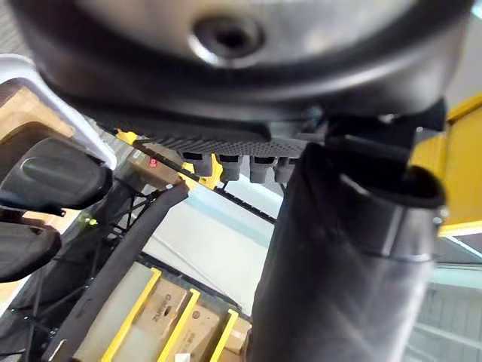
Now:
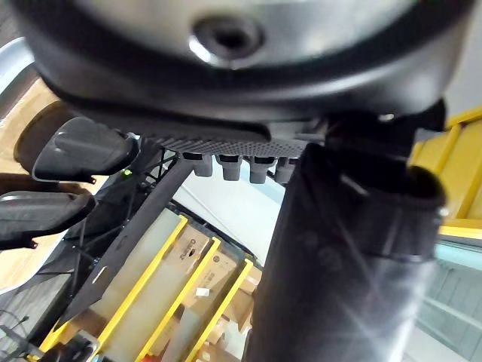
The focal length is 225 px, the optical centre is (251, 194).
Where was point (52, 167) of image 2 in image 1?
[17, 196]
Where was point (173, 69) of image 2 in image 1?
on the gripper
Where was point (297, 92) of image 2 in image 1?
moved
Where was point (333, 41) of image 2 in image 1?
moved
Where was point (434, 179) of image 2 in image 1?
on the gripper
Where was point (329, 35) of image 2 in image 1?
moved
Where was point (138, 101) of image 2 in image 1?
on the gripper
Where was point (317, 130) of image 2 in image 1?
on the gripper
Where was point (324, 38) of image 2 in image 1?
moved
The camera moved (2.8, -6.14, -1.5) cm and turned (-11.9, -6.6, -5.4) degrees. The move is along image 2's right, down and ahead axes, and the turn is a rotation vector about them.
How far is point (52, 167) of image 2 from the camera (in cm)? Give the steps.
In image 1: (17, 196)
Lens distortion: small
Corrected for the turn = (17, 196) rotated by (11.9, 6.6, 5.4) degrees = (63, 131)
Disparity in y = 131 − 167 = -36 px
Pixels from centre = 131 − 194 = -63 px
Depth = (focal length × move down − pixels from centre × move ahead) ÷ disparity = (225 × (-6.14) − (-63) × (-1.5)) ÷ (-36) = (-1381.5 − 94.5) ÷ (-36) = -1476 ÷ (-36) = 41.0 cm
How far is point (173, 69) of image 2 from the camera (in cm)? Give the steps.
In image 1: it moves with the camera, so can't triangulate
Estimated depth ≈ 4.6 cm
